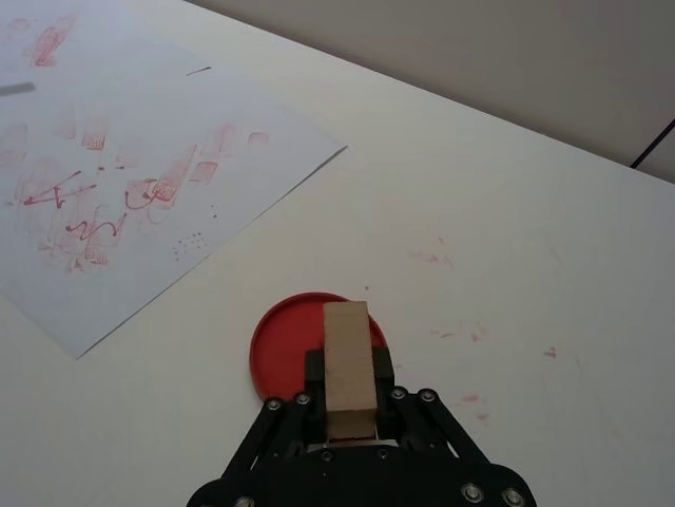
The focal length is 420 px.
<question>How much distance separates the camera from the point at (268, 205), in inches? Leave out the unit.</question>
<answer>10</answer>
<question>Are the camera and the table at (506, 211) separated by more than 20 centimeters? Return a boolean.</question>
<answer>True</answer>
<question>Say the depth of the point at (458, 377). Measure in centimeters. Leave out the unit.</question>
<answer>22</answer>
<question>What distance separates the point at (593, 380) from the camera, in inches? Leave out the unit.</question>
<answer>9</answer>
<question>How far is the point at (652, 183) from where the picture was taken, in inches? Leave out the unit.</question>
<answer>12</answer>
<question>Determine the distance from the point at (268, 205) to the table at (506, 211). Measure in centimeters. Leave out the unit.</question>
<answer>16</answer>
